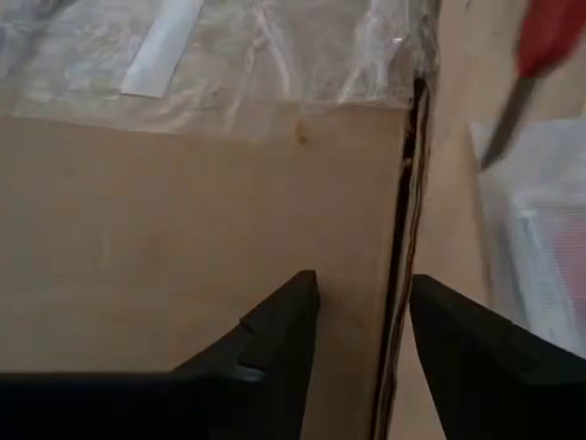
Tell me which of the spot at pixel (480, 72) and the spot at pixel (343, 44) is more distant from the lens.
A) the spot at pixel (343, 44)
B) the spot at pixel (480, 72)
B
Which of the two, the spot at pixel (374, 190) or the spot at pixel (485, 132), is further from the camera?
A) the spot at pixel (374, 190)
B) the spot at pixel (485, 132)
B
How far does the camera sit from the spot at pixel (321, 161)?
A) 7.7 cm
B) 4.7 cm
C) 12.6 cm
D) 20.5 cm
C
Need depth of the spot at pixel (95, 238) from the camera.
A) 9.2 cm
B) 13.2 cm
B
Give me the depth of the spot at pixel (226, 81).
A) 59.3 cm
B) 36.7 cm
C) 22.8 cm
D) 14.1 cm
D
